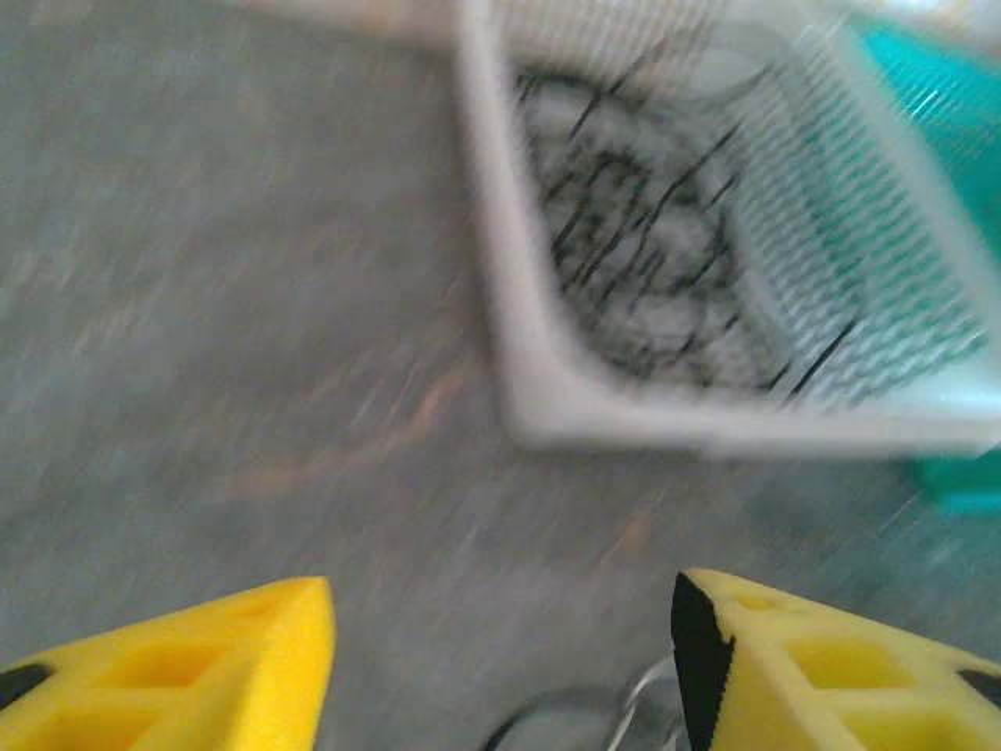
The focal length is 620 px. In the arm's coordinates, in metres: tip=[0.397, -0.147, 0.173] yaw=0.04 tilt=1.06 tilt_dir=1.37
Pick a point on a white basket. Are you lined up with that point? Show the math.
White basket: pixel (909, 384)
Where the gripper would land, going straight down: (335, 692)
Offset right in the picture ≈ 0.263 m
Offset up in the picture ≈ 0.146 m
Picture right, in the arm's axes = (cos(yaw), sin(yaw)) = (cos(0.04), sin(0.04)) = (0.999, 0.040)
Picture up, in the arm's axes = (-sin(yaw), cos(yaw)) = (-0.040, 0.999)
Move = offset right × picture right + offset up × picture up = 0.263 × (0.999, 0.040) + 0.146 × (-0.040, 0.999) = (0.257, 0.156) m
New position = tip + move = (0.397, -0.147) + (0.257, 0.156) = (0.654, 0.009) m
Length of the move = √(0.257² + 0.156²) = 0.301 m
Lined up (within 0.02 m)? 0.301 ≥ 0.02, so no
